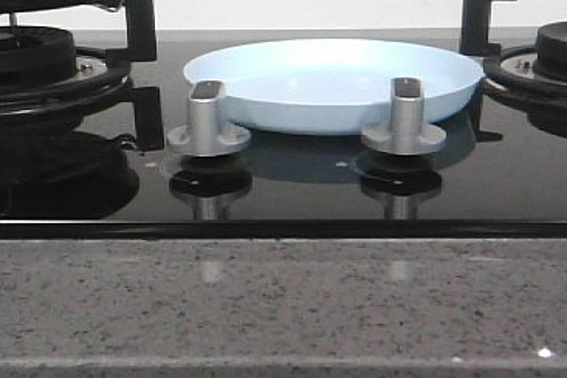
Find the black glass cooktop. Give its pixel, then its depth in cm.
(505, 169), 83.5 cm
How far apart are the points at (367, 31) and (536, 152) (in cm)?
22.8
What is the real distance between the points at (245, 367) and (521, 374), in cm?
8.5
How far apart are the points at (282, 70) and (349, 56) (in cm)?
5.0
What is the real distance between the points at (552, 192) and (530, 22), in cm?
19.0
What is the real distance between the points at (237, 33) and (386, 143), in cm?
47.7
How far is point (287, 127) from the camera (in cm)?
40.6
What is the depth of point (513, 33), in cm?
78.3
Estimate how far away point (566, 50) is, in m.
0.489
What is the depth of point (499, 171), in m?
0.835
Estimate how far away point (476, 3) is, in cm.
54.8
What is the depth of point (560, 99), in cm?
46.7
